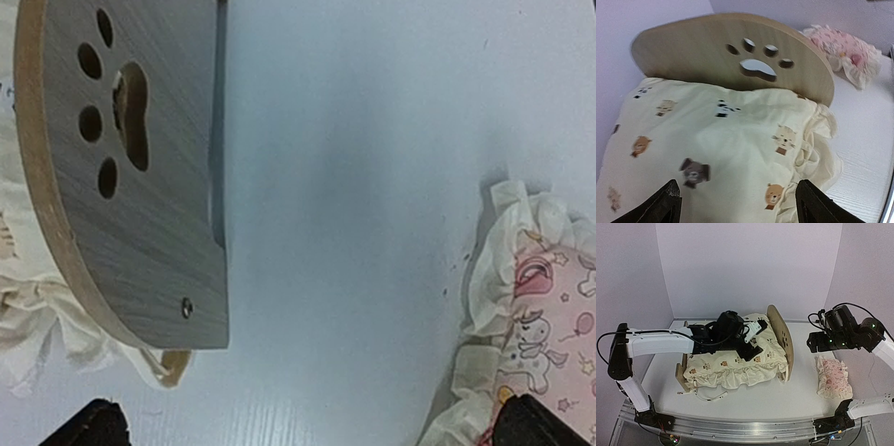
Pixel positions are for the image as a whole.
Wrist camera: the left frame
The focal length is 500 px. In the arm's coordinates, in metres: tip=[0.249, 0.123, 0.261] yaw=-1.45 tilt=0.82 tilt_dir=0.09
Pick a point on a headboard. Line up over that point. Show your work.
Headboard: pixel (146, 120)
Going straight down, the gripper lands at: (302, 378)
Gap right in the image ≈ -0.078 m
Gap up in the image ≈ 0.127 m
Image right, in the arm's axes = (cos(yaw), sin(yaw)) = (cos(-1.45), sin(-1.45)) = (0.121, -0.993)
Image up, in the arm's axes = (-sin(yaw), cos(yaw)) = (0.993, 0.121)
Move = gap right × image right + gap up × image up = -0.078 × (0.121, -0.993) + 0.127 × (0.993, 0.121) = (0.117, 0.093) m
Goal = tip + move = (0.249, 0.123) + (0.117, 0.093) = (0.366, 0.216) m
Length of the move = √(0.117² + 0.093²) = 0.149 m
Lined up already (within 0.02 m)? 0.149 ≥ 0.02, so no
